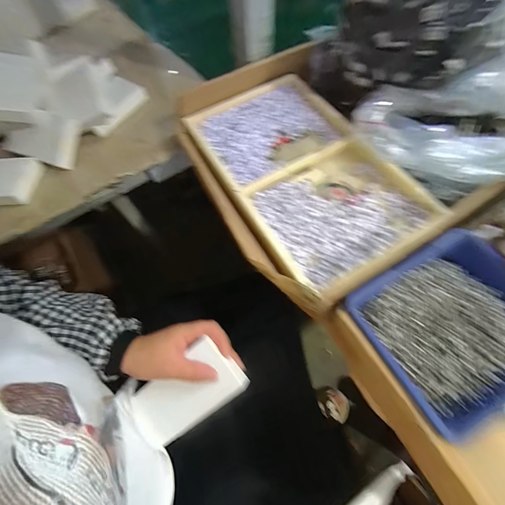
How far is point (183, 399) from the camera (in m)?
0.289
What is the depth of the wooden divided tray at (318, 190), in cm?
33.2
